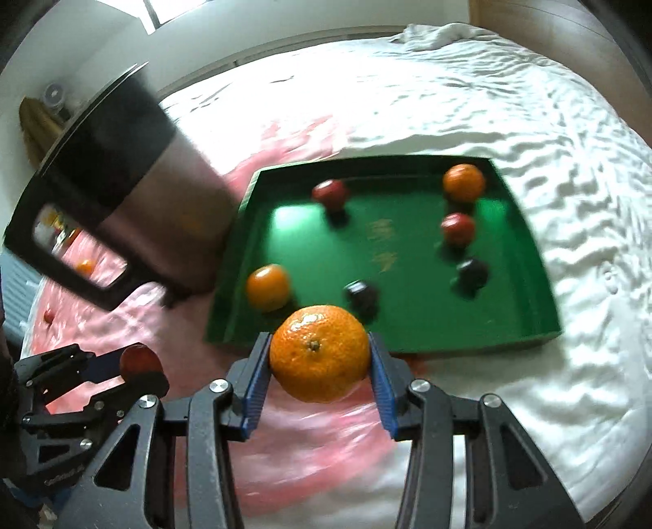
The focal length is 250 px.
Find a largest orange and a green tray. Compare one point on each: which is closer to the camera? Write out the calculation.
Largest orange: pixel (320, 357), depth: about 9.4 cm
Green tray: pixel (390, 243), depth: about 23.6 cm
Depths: 9.4 < 23.6
Closer: largest orange
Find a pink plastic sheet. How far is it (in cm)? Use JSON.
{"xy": [302, 451], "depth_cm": 14.2}
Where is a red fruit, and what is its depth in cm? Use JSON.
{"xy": [458, 226], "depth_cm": 20.0}
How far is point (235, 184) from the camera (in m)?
0.309
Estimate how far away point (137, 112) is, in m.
0.119
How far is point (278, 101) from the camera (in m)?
0.477
